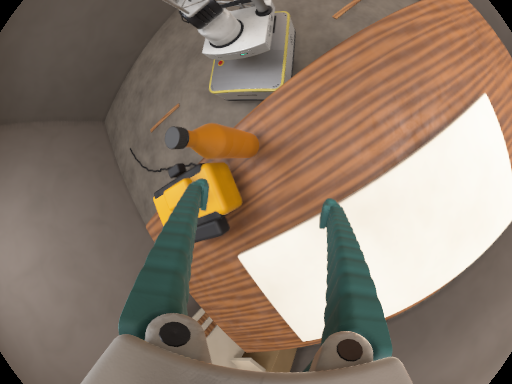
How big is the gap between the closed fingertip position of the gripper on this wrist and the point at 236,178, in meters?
0.24

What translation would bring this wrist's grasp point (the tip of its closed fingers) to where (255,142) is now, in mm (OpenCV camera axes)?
(-17, -143, 149)

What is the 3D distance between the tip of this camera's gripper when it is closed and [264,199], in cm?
20.3

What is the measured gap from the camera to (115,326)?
1015mm

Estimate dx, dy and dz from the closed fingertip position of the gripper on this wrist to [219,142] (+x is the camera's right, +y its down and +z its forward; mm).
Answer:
(-80, -104, 5)

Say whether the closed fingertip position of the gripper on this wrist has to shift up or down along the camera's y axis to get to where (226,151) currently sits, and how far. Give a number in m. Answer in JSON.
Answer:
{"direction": "up", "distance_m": 0.093}

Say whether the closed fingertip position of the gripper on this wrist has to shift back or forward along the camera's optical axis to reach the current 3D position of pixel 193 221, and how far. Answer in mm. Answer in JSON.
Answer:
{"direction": "back", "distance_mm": 162}

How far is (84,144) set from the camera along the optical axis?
1.70m

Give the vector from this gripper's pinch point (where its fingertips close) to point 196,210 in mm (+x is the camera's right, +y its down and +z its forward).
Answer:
(-75, 2, -128)

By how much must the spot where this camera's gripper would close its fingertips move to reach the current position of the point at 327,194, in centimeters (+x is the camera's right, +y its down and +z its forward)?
(16.7, -1.0, 13.7)

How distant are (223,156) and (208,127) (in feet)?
0.23

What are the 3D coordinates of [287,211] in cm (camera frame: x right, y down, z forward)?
(8.5, 5.3, 48.7)

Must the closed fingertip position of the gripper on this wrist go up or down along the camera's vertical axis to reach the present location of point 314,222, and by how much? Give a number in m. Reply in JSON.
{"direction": "down", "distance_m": 0.060}

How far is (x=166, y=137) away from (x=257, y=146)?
26.6cm

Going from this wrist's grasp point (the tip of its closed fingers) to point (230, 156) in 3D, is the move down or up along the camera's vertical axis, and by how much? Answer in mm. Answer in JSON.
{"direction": "up", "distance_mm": 91}

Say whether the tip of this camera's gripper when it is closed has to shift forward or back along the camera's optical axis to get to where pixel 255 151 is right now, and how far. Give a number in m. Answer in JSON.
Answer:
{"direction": "forward", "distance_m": 0.165}

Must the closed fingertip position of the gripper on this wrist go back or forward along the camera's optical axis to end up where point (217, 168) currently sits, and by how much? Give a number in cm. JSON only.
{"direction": "forward", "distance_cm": 15.6}

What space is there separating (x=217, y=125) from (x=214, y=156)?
58 millimetres

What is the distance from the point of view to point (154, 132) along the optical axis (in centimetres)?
169.4

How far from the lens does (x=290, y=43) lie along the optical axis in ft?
2.94
